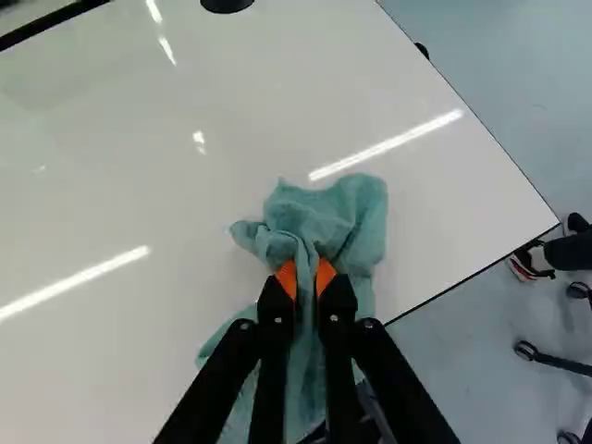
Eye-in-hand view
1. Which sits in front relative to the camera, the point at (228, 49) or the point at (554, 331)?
point at (228, 49)
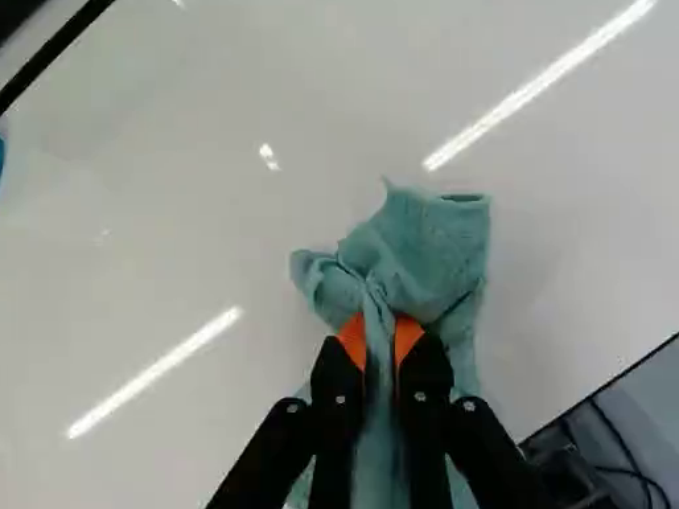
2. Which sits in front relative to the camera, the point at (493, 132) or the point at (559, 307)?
point at (559, 307)
